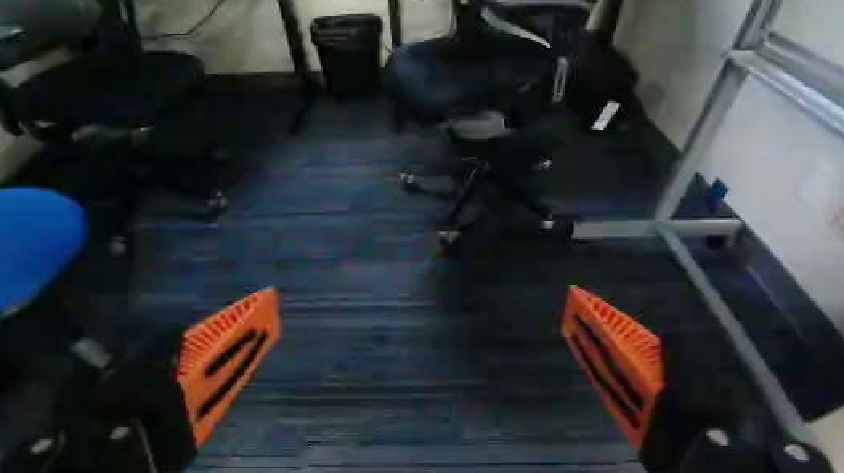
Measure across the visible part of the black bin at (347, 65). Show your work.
Real size ≈ 43.5 cm
Edge pixels: (347, 15), (347, 98)
Size in the image = 98 − 15 = 83 px
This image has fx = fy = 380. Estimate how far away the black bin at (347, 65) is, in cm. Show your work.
Distance = focal length × real size ÷ size in the image = 380 × 43.5 ÷ 83 = 199.2 cm
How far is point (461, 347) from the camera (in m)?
1.077
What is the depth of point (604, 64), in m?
1.842
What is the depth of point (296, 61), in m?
2.149
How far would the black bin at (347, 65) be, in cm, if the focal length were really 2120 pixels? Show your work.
Distance = focal length × real size ÷ size in the image = 2120 × 43.5 ÷ 83 = 1111.1 cm
